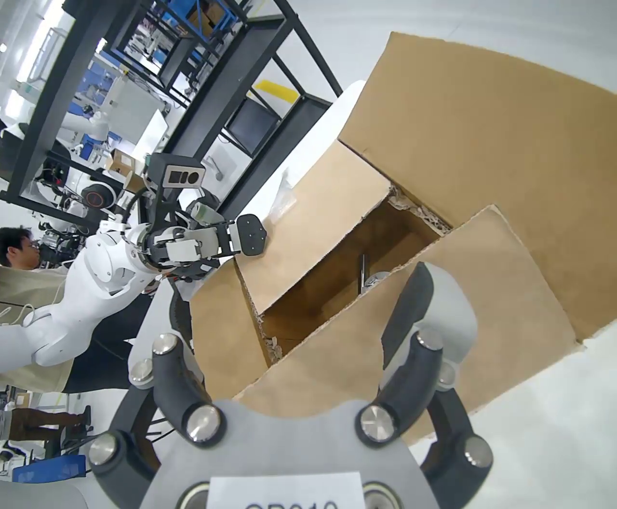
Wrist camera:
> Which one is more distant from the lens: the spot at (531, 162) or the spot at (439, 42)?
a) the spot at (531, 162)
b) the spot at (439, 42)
b
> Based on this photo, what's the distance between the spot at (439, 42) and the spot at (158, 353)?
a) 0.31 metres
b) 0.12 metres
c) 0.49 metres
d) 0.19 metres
a
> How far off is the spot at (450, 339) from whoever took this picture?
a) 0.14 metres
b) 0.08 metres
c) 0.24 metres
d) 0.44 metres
b
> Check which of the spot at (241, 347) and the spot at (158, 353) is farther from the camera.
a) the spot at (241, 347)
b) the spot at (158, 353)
a
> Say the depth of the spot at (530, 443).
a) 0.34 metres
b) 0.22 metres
b
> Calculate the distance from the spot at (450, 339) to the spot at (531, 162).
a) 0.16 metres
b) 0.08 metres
a
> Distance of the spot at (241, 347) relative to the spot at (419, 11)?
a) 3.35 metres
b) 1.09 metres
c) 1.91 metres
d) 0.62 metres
c
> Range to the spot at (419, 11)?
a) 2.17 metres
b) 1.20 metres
b
